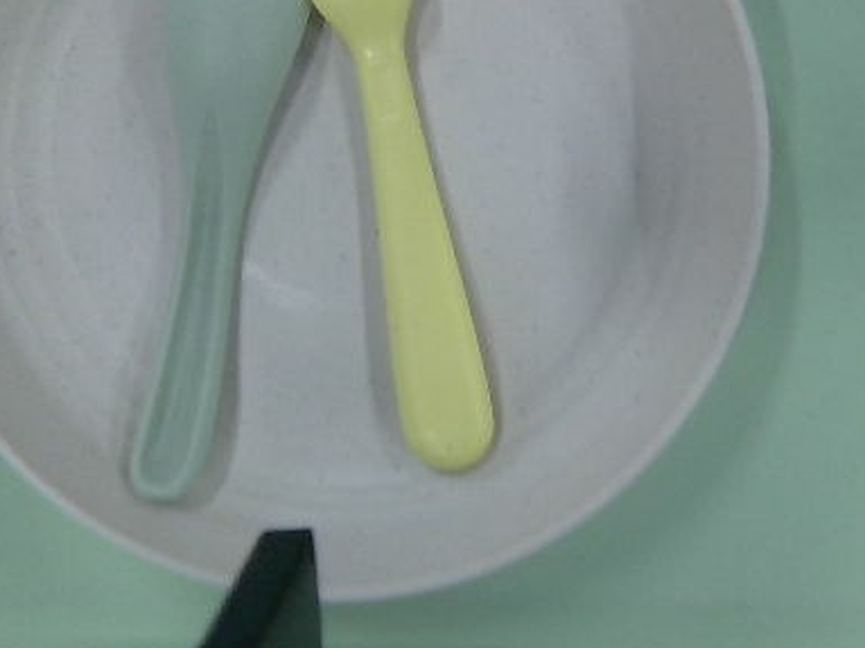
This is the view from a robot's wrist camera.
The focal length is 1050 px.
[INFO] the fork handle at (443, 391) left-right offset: 0.04 m to the left
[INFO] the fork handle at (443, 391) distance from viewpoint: 0.26 m
